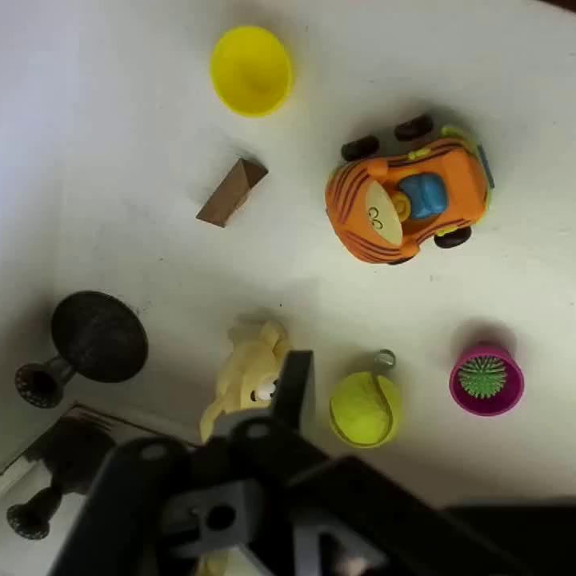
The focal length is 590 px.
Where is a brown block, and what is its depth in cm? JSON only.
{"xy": [233, 192], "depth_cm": 46.5}
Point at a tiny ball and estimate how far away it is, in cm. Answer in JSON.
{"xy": [482, 377], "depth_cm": 49.1}
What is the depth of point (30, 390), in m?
0.516
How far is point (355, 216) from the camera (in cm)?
40.6
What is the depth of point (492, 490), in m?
0.558
